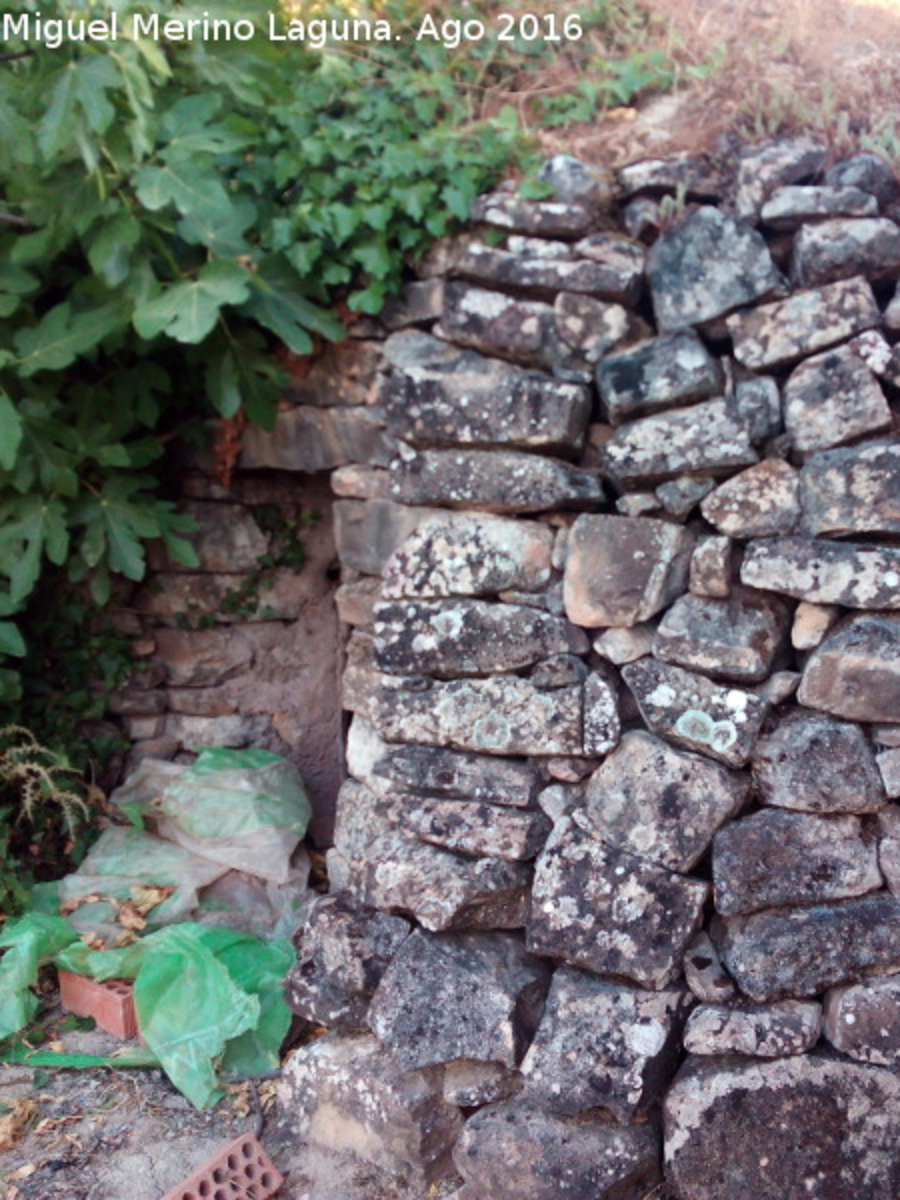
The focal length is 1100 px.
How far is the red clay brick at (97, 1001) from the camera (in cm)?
295.5
